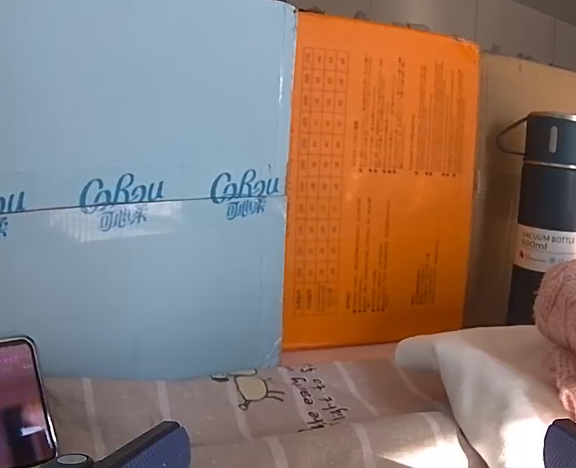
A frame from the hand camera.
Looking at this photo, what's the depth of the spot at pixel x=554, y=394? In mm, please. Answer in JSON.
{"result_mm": 268}

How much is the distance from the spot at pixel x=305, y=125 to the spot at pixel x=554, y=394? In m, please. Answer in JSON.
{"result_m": 0.286}

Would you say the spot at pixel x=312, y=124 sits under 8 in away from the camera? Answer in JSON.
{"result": false}

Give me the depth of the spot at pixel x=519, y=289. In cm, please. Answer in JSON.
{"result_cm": 47.2}

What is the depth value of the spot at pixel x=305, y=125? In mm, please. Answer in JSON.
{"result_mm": 446}

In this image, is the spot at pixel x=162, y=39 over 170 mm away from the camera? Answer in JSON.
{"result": true}

